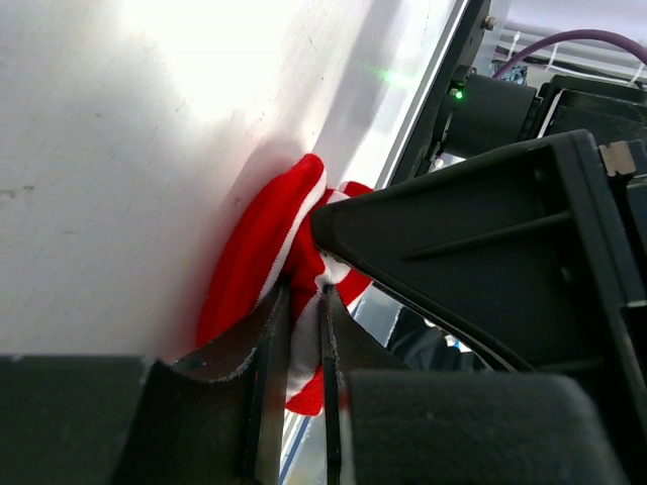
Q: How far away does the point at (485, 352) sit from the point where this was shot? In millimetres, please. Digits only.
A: 120
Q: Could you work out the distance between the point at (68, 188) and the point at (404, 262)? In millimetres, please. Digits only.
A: 94
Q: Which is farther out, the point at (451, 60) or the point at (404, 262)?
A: point at (451, 60)
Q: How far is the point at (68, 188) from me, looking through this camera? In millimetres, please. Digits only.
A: 64
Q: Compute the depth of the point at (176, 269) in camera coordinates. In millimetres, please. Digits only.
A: 98
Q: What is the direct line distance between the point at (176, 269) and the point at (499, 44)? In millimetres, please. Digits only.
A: 622
